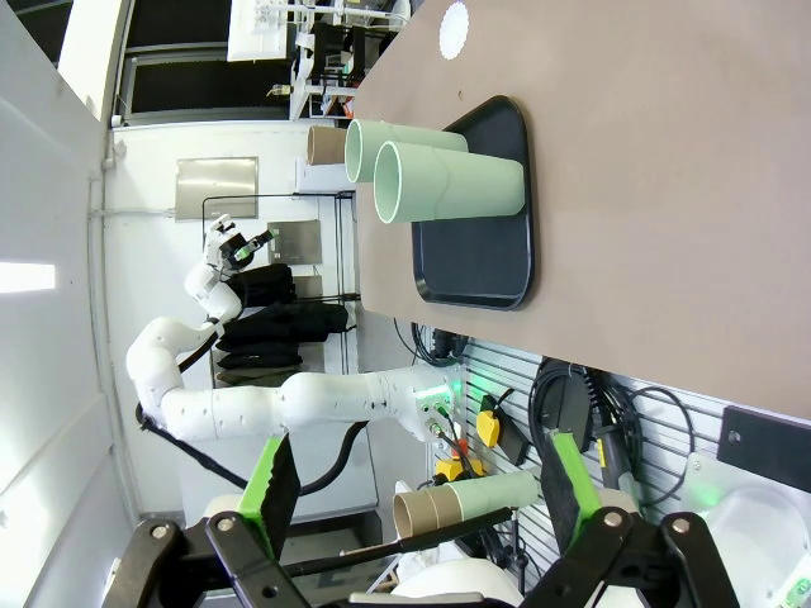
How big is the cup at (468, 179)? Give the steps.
Physical span ≈ 17.1 cm
Edge pixels: (373, 183), (524, 177)
Apparent span = sqrt((524 - 373)^2 + (183 - 177)^2) = 151 px
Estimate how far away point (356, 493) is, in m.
4.65
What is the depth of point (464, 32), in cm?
57.8
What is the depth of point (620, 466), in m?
0.52
